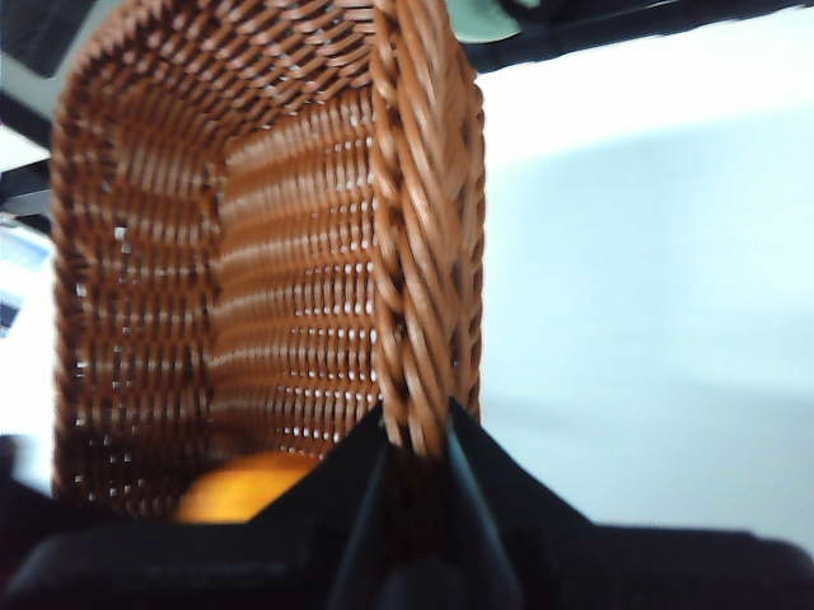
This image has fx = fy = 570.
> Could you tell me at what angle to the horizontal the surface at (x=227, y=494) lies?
26°.
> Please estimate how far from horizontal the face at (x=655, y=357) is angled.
0°.
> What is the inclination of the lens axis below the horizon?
46°.
